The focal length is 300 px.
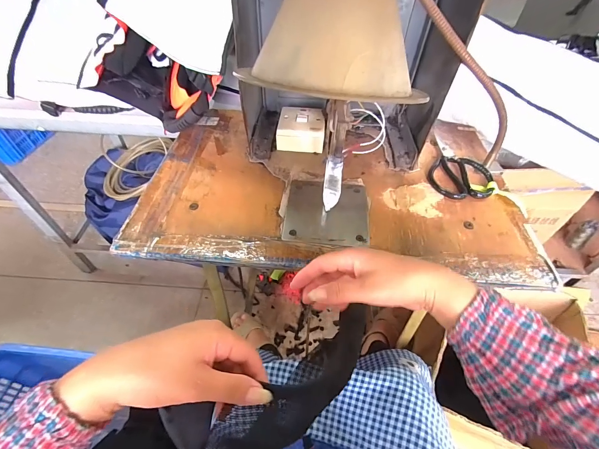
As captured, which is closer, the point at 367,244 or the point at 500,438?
the point at 367,244

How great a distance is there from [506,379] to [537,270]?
0.749 ft

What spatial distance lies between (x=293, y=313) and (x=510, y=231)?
0.836 metres

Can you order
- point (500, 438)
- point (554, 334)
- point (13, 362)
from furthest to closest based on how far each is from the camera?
1. point (13, 362)
2. point (500, 438)
3. point (554, 334)

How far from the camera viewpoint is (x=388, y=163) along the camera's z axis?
54.9 cm

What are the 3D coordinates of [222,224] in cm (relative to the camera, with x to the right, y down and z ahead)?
(-11.4, 0.0, 44.3)

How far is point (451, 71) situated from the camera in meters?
0.417

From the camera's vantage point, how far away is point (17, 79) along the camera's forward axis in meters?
0.650

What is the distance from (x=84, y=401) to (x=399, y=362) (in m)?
0.399

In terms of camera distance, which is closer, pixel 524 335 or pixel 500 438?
pixel 524 335

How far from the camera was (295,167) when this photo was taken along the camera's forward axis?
1.757 ft

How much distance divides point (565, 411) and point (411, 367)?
0.797 feet

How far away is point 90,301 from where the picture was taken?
122.6 centimetres

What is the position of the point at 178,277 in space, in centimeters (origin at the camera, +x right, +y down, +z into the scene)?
(-49.6, 21.9, 122.4)

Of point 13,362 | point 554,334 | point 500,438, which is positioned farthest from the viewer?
point 13,362

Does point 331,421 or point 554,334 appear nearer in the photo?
point 554,334

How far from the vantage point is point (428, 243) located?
16.91 inches

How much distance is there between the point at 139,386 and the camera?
22.4cm

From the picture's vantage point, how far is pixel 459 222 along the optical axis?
0.459 m

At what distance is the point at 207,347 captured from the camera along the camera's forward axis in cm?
24.7

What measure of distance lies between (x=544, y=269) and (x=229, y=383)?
1.395ft

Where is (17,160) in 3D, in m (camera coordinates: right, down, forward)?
(-1.602, -0.364, 1.695)

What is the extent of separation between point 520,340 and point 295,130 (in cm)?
43.9
